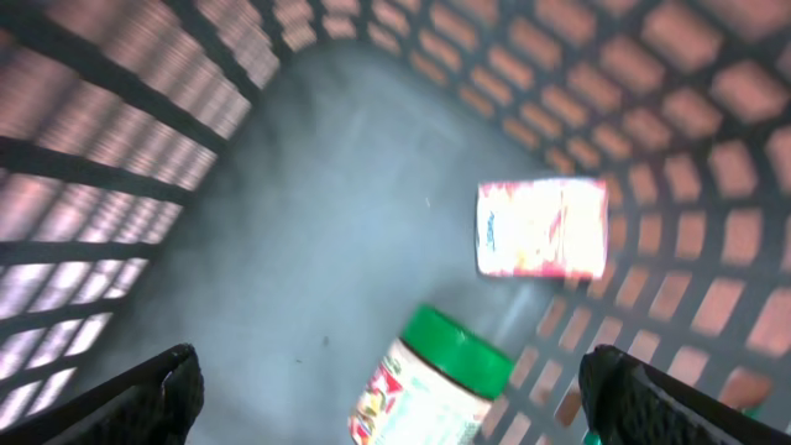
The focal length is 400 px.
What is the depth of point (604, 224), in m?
0.229
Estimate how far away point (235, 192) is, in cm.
25.4
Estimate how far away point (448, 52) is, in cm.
22.3
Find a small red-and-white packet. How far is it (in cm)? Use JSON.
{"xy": [541, 216], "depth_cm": 23.8}
